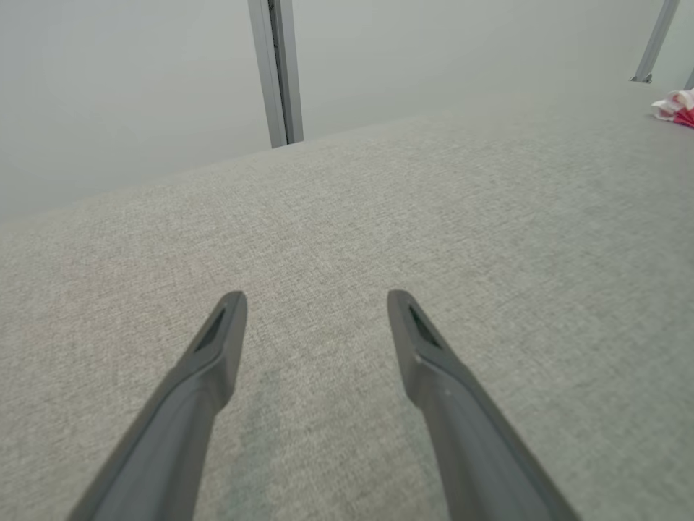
Operator: Camera-to-grey upright post near column 270, row 71 range?
Robot: 55.5 cm
Operator: Between the spot at pixel column 676, row 276 and the spot at pixel column 240, row 174, which is further from where the shot was taken?
Robot: the spot at pixel column 240, row 174
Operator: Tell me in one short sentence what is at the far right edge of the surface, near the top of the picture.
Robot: It is a crumpled-looking white and red item, only partly in view.
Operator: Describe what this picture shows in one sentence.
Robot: Two grey gripper fingers reach over a mostly empty, light grey fabric-like surface, with pale walls and metal posts behind it and a crumpled white and red item at the right edge.
Operator: Find the real distance, not the image one, between the grey upright post near column 270, row 71 and the spot at pixel column 676, row 276.
Robot: 56.5 cm
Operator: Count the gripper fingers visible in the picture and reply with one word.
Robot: Two
